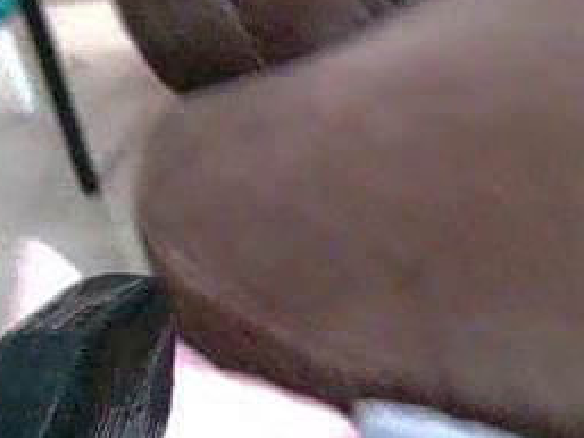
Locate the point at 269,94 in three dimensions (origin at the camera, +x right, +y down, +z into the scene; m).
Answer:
(-0.014, -0.077, 0.573)

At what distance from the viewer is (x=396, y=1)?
69.9cm

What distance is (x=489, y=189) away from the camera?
1.400ft

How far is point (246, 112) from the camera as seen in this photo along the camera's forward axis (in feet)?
1.847

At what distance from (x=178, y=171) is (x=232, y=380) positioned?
0.523ft

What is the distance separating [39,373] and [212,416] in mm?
339

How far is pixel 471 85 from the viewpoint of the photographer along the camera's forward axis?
0.500 meters

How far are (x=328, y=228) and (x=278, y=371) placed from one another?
7.3cm

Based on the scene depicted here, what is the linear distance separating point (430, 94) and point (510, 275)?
14.6 cm

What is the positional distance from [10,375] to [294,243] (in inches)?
14.86

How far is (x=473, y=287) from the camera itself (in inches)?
15.54

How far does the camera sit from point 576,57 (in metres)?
0.498

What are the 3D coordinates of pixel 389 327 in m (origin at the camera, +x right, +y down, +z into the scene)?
(0.043, 0.048, 0.404)

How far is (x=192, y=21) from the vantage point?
1.950ft

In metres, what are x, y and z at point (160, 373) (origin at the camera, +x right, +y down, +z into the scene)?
(-0.014, 0.017, 0.102)

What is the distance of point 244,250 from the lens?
0.469 metres

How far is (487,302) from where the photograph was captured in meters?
0.389
